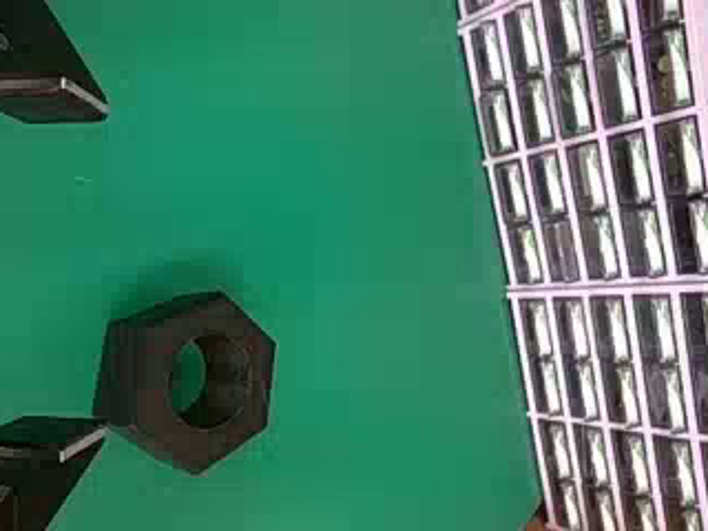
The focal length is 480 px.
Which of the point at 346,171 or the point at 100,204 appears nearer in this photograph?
the point at 100,204

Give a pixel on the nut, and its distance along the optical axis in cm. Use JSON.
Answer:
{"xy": [235, 436], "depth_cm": 26.2}

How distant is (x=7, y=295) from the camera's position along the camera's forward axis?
0.227 m

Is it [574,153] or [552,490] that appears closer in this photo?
[574,153]

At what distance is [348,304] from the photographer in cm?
40.8

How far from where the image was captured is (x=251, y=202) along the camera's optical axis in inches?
13.50

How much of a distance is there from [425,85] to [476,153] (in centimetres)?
11.6

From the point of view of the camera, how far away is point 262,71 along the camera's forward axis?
0.363 meters

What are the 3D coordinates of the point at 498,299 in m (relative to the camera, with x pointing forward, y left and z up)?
(0.607, -0.179, -0.043)

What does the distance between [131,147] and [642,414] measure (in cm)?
57.5

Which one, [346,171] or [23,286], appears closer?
[23,286]

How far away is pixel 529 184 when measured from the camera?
57.0cm

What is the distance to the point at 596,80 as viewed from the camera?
1.657 feet

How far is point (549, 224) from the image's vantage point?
22.46 inches

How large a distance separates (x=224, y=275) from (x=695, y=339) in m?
0.478

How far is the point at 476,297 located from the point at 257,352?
35.3cm

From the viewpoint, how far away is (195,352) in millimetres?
298

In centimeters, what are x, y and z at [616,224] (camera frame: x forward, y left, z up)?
(52.4, -27.8, 4.3)
